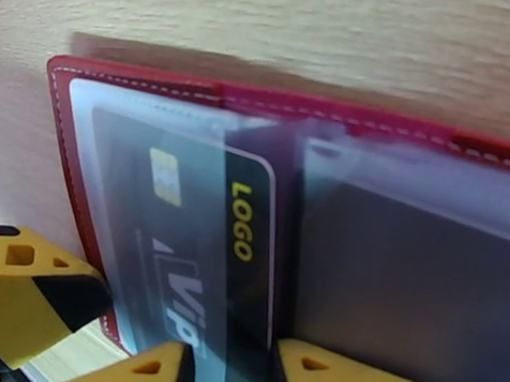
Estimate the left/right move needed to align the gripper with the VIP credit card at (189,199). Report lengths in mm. 10 mm to the left, approximately.
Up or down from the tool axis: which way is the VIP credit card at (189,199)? The gripper should go up.
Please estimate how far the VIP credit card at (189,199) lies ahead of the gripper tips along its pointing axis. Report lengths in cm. About 2 cm, forward only.
